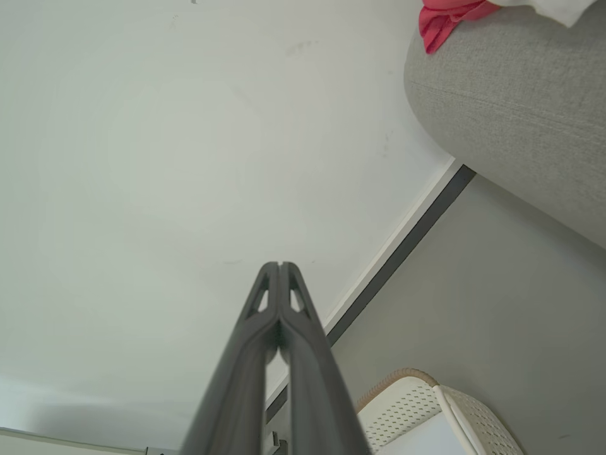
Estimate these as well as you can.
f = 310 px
For this photo, is the surface at [36, 20] or the surface at [545, 194] closer to the camera? Between the surface at [36, 20] and the surface at [545, 194], the lens is nearest to the surface at [545, 194].
which is nearer, the surface at [235, 97] or the surface at [362, 232] Checking the surface at [235, 97] against the surface at [362, 232], the one with less depth is the surface at [235, 97].
If I drew a straight line from the surface at [235, 97] to the surface at [545, 194], how long would it be? Measured point to point, the surface at [235, 97] and the surface at [545, 194] are 442 mm apart.
Depth estimate for the surface at [105, 417], please. Seen from the camera, the surface at [105, 417] lies at a depth of 880 mm.
i need the depth for the surface at [149, 22] The surface at [149, 22] has a depth from the camera of 444 mm.
In this picture, how far from the camera is the surface at [502, 113]? The distance between the camera and the surface at [502, 113] comes out to 253 mm.
